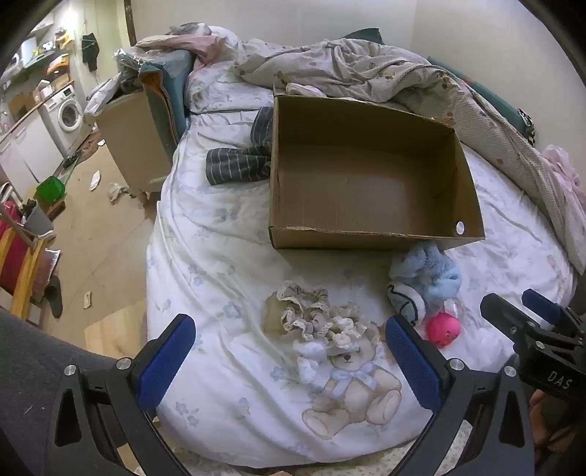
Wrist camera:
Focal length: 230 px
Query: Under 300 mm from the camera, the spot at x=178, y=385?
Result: yes
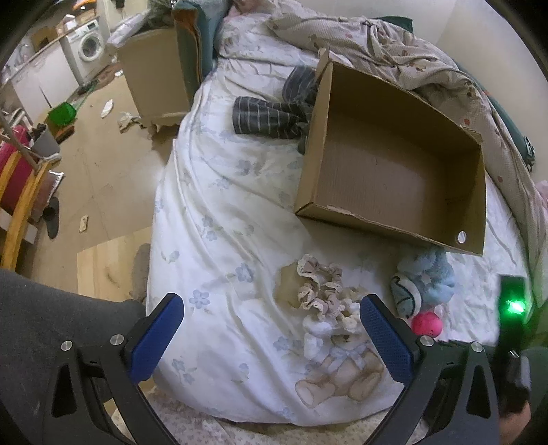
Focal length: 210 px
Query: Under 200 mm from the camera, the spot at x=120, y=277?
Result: no
